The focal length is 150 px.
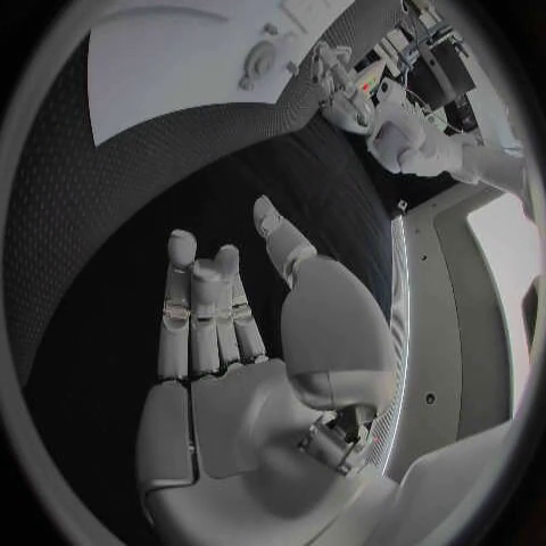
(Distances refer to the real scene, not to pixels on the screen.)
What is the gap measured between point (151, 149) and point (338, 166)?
1952 mm

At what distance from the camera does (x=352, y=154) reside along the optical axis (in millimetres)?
2026

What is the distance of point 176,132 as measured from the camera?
0.173 metres

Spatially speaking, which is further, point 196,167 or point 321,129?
point 321,129

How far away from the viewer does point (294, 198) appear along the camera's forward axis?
1022mm

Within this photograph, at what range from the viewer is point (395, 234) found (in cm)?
242.3

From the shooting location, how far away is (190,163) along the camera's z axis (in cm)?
25.8

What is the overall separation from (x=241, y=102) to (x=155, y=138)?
6.97 inches

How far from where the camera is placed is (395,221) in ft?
8.290

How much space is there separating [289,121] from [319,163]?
1057 mm

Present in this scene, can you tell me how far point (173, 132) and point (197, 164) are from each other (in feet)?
0.379

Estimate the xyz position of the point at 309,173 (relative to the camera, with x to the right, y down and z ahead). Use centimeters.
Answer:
(36.0, -69.2, 120.5)

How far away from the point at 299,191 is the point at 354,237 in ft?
2.529

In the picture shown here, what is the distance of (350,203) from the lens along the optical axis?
154.9 centimetres

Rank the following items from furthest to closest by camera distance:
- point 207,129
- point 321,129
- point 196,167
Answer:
point 321,129
point 196,167
point 207,129

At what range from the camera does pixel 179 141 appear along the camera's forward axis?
0.191 meters

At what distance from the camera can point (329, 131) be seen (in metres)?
1.725

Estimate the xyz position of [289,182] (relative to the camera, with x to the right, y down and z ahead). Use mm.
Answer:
(151, -521, 1031)

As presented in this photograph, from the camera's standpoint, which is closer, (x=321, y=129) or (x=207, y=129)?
(x=207, y=129)

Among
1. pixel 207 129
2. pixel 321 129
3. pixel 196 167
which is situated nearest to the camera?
pixel 207 129

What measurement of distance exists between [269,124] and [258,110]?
10.6cm

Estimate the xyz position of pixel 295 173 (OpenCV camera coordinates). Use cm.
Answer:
(20.7, -61.8, 109.0)
